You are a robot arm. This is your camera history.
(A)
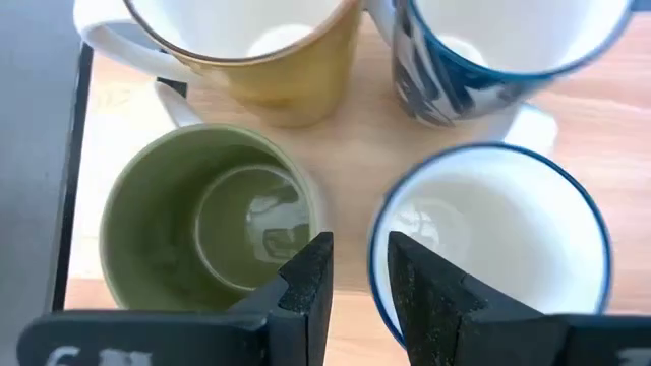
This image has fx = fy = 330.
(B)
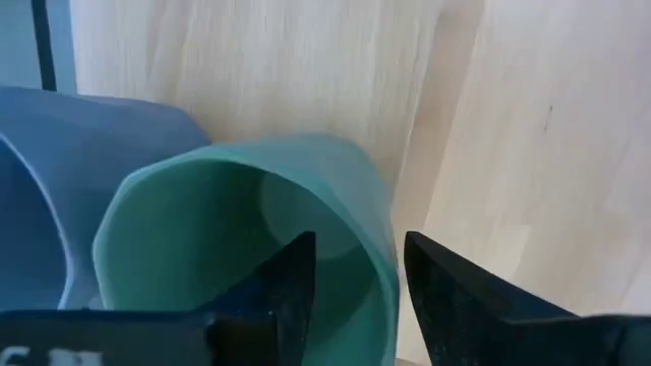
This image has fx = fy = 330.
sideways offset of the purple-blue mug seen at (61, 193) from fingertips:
8.6 cm to the left.
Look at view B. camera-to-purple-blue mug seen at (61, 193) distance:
9.3 cm.
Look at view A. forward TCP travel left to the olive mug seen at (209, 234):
9.9 cm.
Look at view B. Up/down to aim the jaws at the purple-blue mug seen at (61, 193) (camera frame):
Up.
